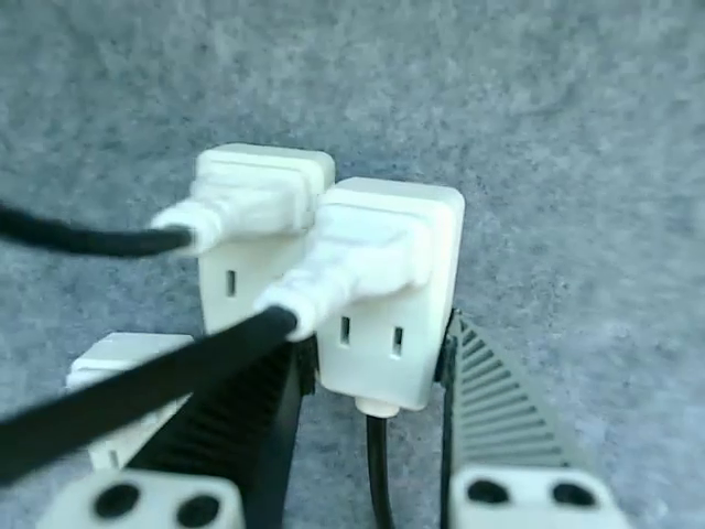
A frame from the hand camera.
### Let me know the depth of the gripped socket at 409,358. [m] Round it. Leave out the unit.
0.11

### What's the depth of the corded plug at 369,256 in this frame in m? Round it. Leave out the unit.
0.09

### Quick sanity check: pixel 549,452 more than 0.2 m out from the camera?
No

### What's the depth to pixel 396,265 in m? Round it. Leave out the unit.
0.09

### What distance is pixel 430,184 from the camera at in m? Round it. Leave out the unit.
0.12

